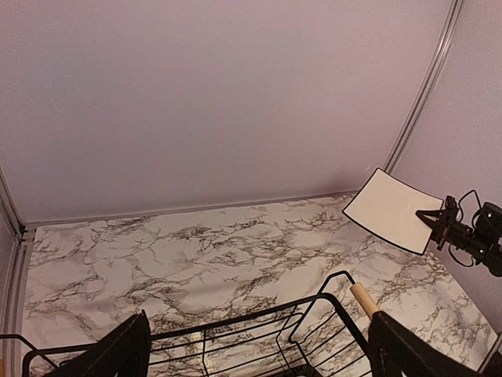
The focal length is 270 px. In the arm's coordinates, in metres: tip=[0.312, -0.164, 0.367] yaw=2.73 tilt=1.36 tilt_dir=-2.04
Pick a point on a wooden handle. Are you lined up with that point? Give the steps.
Wooden handle: at (359, 292)
Spot straight below the gripper: below the picture
Gap right in the picture: about 0.183 m
Gap up in the picture: about 0.134 m
Picture right, in the arm's axes = (cos(yaw), sin(yaw)) = (cos(2.73), sin(2.73)) = (-0.916, 0.400)
Picture up, in the arm's axes = (-sin(yaw), cos(yaw)) = (-0.400, -0.916)
Move = gap right * picture right + gap up * picture up = 0.183 * (-0.916, 0.400) + 0.134 * (-0.400, -0.916) = (-0.221, -0.050) m
Target = tip + move = (0.312, -0.164) + (-0.221, -0.050) = (0.091, -0.214) m
Length of the move = sqrt((-0.221)^2 + (-0.050)^2) = 0.227 m
Lined up (within 0.02 m)? 0.227 >= 0.02, so no
